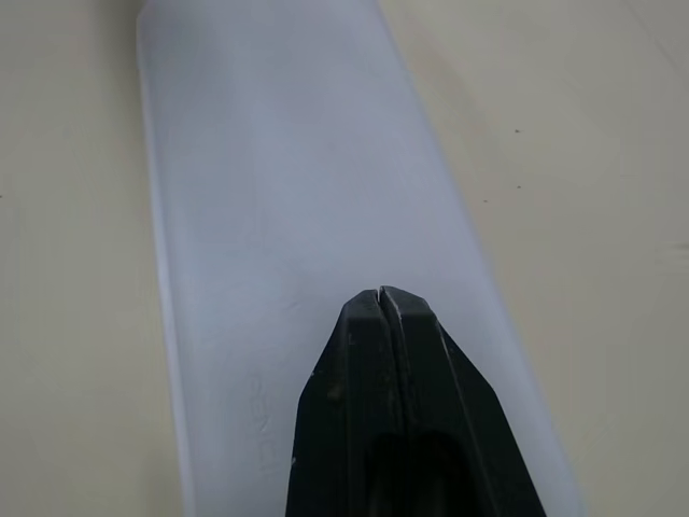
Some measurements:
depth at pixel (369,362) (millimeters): 67
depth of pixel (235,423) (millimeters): 90
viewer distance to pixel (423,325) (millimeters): 72
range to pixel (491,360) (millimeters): 102
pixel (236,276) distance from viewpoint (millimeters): 104
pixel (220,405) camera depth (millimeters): 91
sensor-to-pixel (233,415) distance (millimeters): 90
